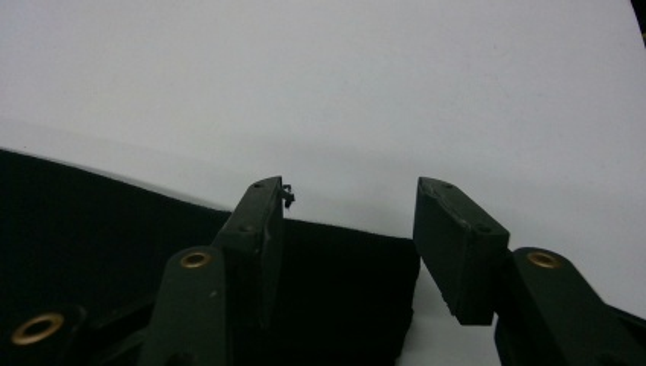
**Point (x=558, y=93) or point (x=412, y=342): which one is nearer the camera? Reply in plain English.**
Going with point (x=412, y=342).

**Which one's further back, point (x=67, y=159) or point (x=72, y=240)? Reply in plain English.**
The more distant is point (x=67, y=159).

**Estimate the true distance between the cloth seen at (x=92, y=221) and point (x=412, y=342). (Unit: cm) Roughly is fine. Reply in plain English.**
Best guess: 14 cm.

